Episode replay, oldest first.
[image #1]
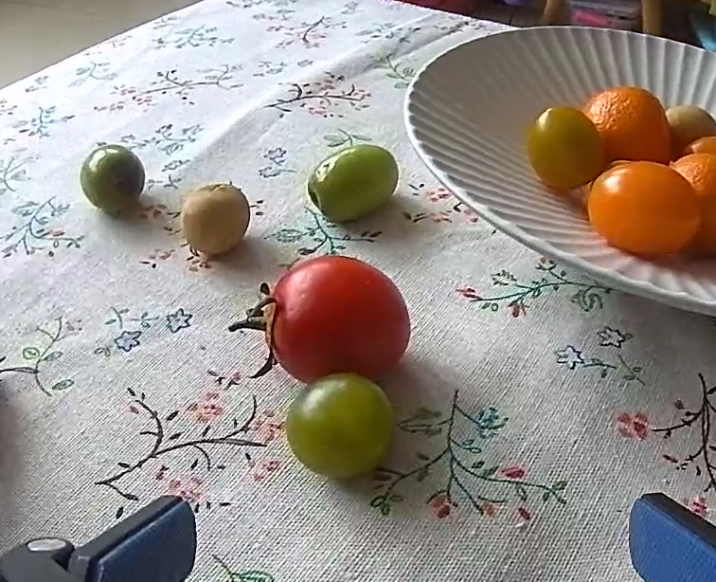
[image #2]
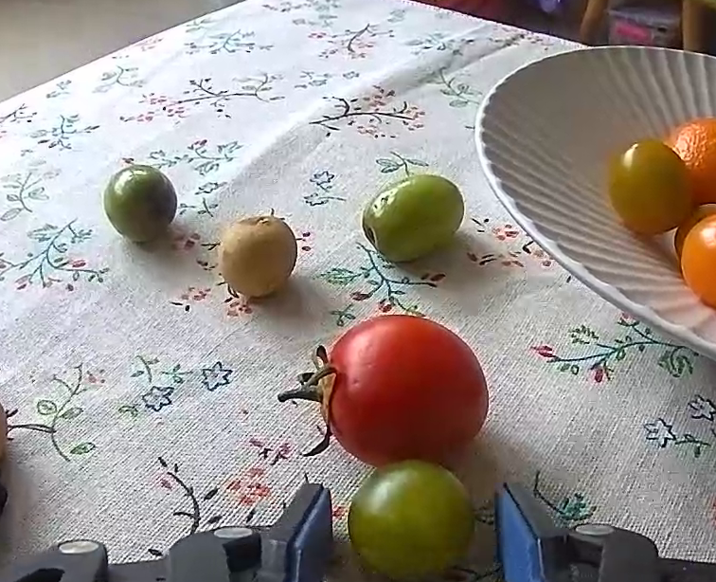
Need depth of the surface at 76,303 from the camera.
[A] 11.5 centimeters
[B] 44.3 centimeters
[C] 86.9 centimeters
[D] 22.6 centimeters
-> [D]
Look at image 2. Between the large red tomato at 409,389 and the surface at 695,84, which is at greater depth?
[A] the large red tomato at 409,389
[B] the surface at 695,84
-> [B]
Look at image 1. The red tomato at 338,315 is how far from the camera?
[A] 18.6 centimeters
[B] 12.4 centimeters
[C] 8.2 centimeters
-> [A]
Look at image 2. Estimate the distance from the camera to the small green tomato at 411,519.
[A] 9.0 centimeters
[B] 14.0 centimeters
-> [B]
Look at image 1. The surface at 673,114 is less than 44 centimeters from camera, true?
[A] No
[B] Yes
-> [B]
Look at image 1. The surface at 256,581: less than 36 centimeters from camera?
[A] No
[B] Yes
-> [B]
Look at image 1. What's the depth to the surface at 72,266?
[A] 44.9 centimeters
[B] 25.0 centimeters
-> [B]
